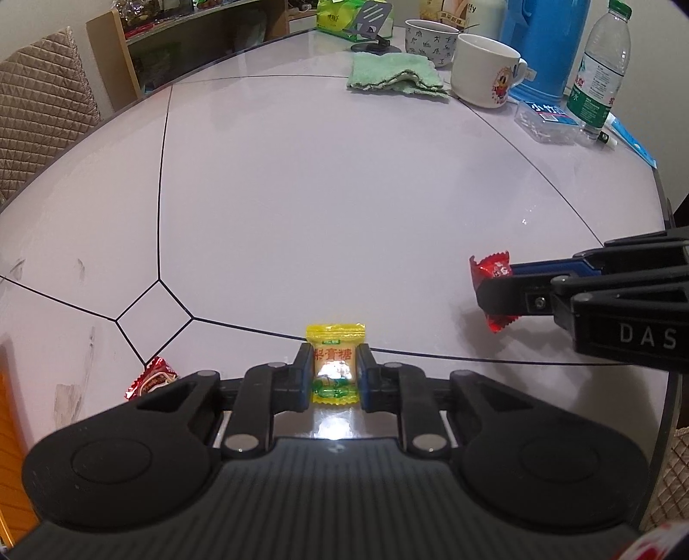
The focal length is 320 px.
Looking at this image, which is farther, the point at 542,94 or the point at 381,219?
the point at 542,94

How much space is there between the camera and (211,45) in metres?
1.028

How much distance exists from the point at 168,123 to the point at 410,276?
0.334m

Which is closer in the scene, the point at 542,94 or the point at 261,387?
the point at 261,387

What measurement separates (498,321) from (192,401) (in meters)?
0.143

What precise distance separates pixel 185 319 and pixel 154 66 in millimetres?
1229

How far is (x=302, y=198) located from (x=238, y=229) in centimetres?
5.4

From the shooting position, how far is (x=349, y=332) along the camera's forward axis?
0.533 ft

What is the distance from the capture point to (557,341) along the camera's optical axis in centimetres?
17.7

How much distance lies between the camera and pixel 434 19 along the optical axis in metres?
0.448

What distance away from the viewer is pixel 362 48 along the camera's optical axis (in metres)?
0.457

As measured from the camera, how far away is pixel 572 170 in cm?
28.6

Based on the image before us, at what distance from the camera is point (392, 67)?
0.347m

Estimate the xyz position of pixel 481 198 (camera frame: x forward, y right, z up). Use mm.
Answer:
(248, 123, 63)

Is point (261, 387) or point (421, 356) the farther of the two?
point (421, 356)

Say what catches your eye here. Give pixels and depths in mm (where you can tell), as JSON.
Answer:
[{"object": "yellow candy", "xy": [335, 366], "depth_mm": 148}, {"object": "white mug", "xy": [486, 71], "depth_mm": 293}, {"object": "green cloth", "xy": [396, 73], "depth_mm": 330}, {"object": "pale bench", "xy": [344, 194], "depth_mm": 246}, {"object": "water bottle", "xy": [600, 73]}, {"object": "blue jug", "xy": [547, 43], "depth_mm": 286}]

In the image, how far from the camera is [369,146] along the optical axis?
28.4 cm

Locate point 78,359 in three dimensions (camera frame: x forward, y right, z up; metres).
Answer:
(0.164, -0.180, -0.060)
